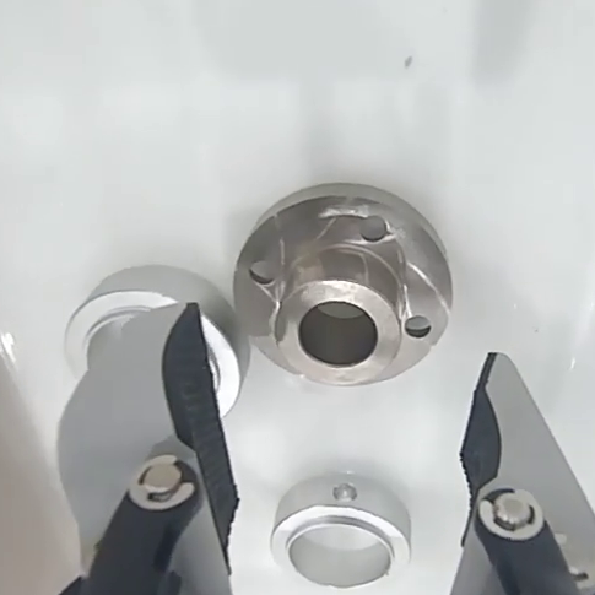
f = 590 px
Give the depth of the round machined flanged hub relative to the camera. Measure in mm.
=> 129 mm
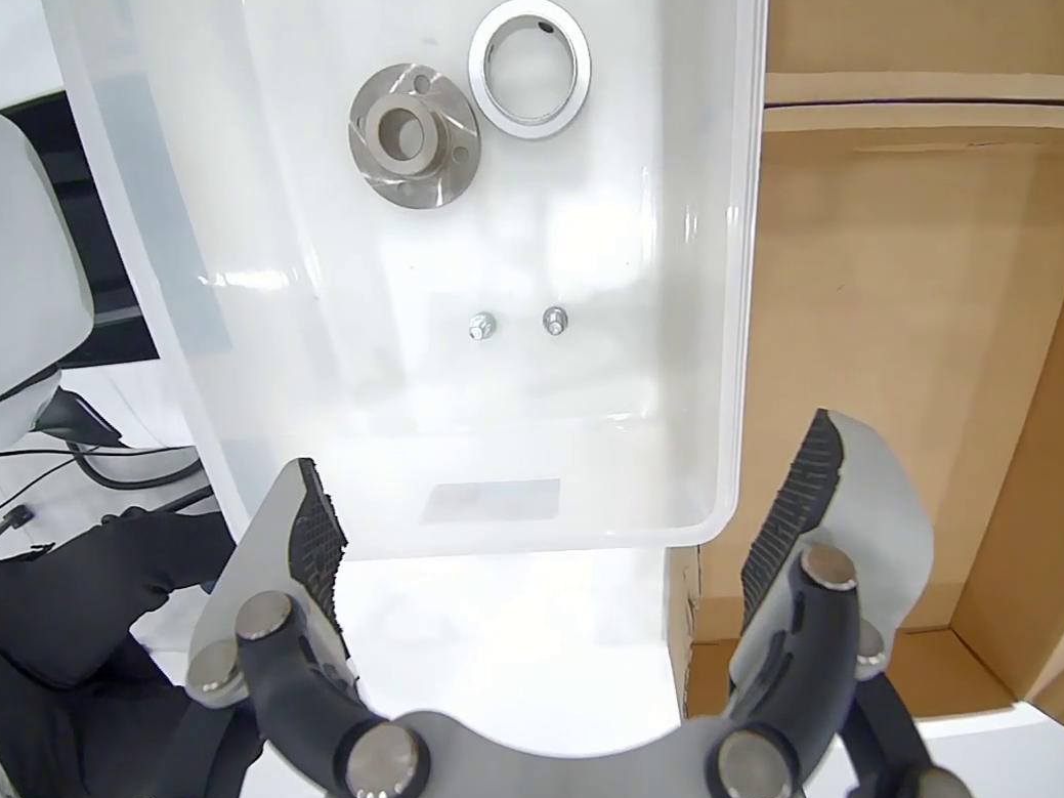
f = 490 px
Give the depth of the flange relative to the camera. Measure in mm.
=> 201 mm
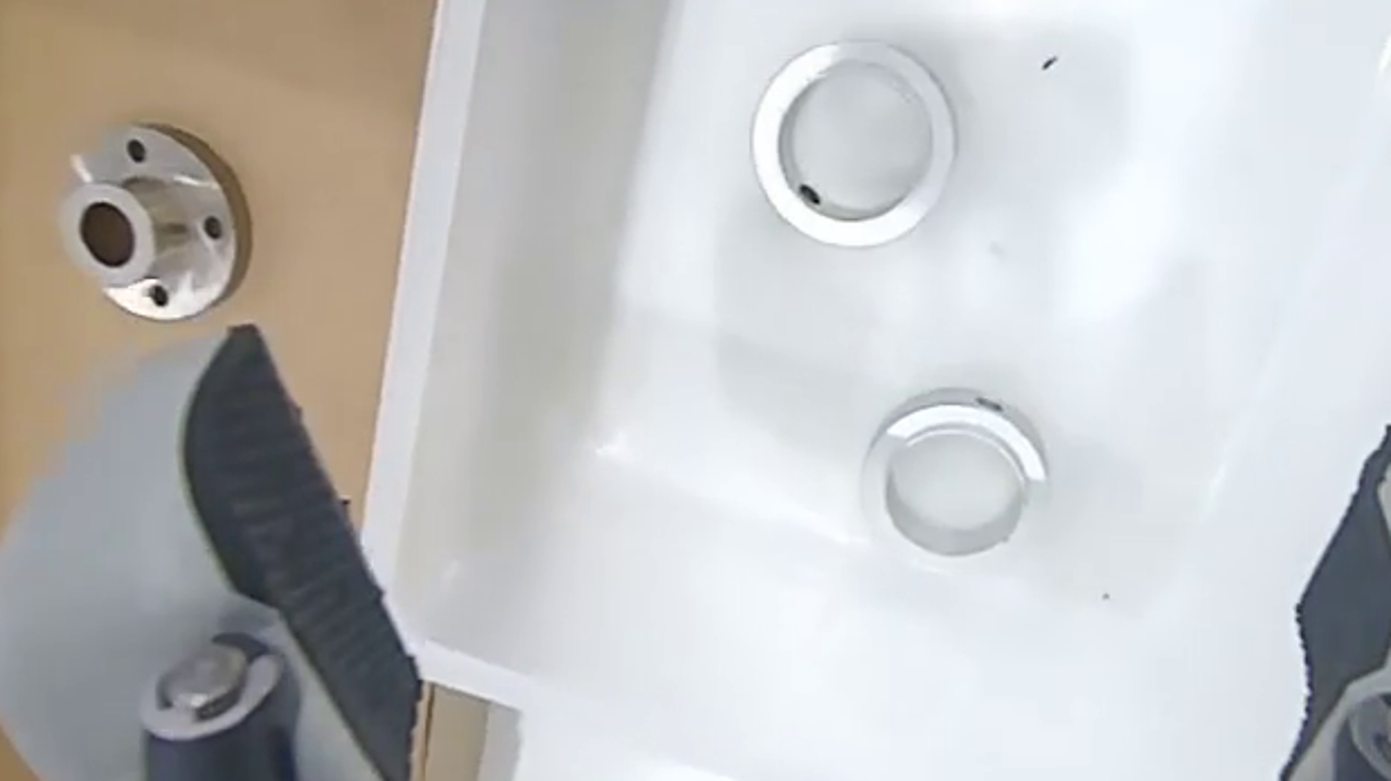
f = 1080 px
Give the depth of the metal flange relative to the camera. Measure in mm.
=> 294 mm
